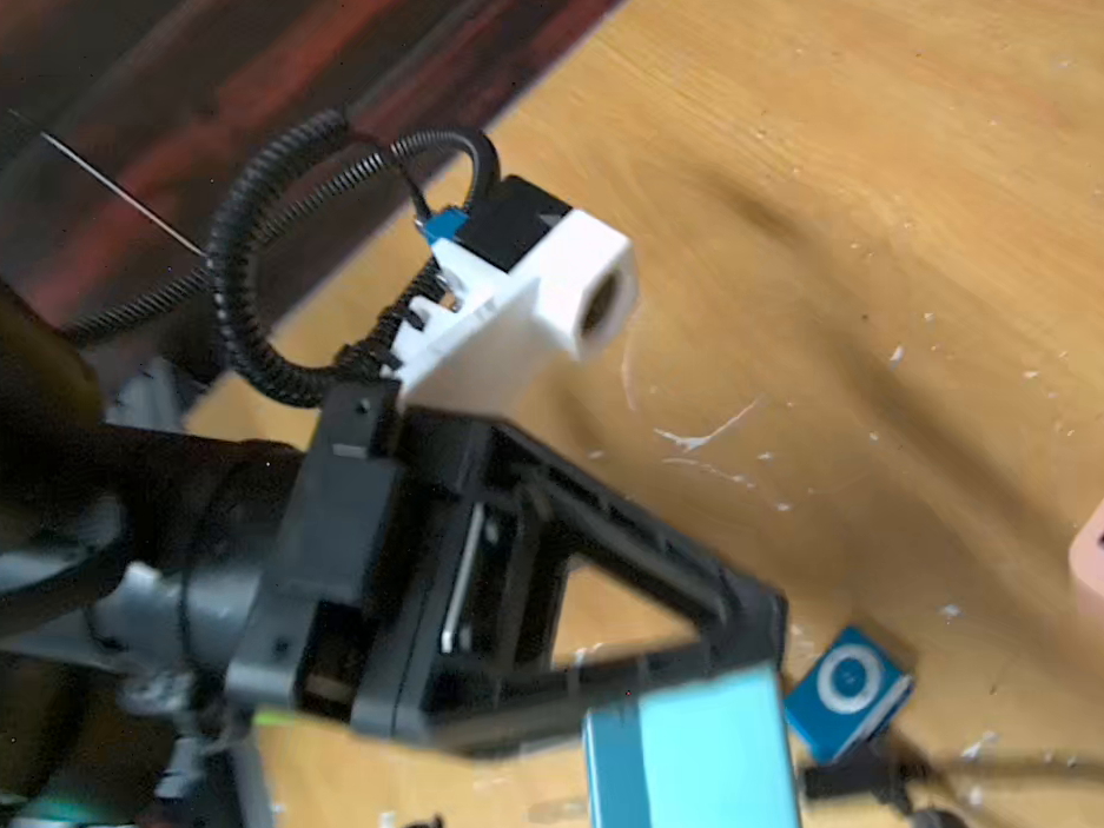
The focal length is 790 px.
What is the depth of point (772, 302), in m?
0.388
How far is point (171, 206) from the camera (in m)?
0.562
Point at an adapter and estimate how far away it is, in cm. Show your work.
Location: (696, 772)
Edge pixels: (589, 797), (790, 759)
Size in the image = √((790 - 589)² + (797 - 759)²) = 205 px
Physical size ≈ 4.0 cm
Depth = focal length × physical size / size in the image = 790 × 4.0 / 205 = 15.4 cm
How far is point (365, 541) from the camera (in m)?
0.150
